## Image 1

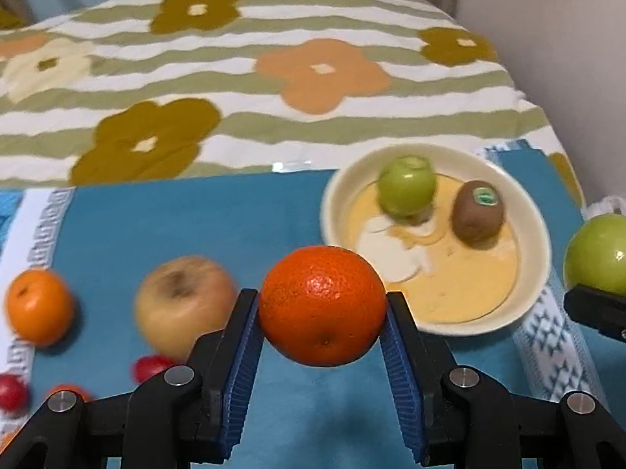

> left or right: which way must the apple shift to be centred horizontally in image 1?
Right.
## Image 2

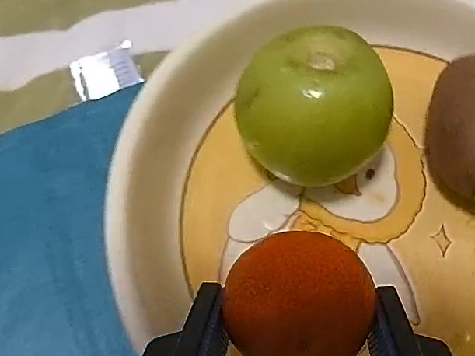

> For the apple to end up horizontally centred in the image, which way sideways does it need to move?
Left.
